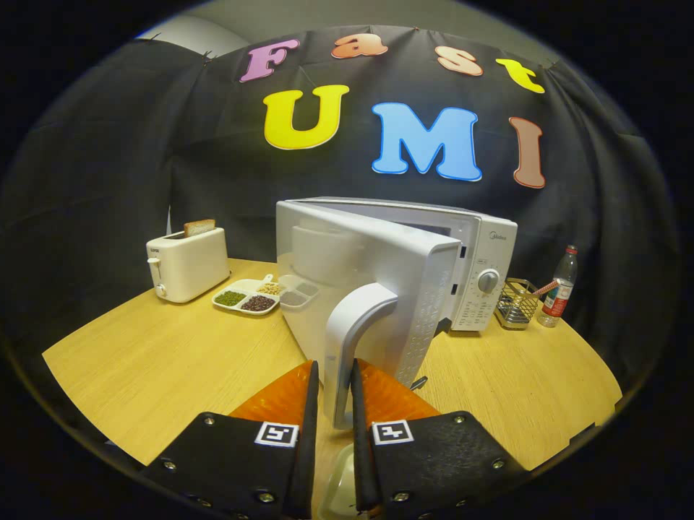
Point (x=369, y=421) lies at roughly 7.4 centimetres from the camera.
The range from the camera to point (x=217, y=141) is 68.4 centimetres.
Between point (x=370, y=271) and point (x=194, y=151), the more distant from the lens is point (x=194, y=151).
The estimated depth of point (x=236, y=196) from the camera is 74.6 centimetres.
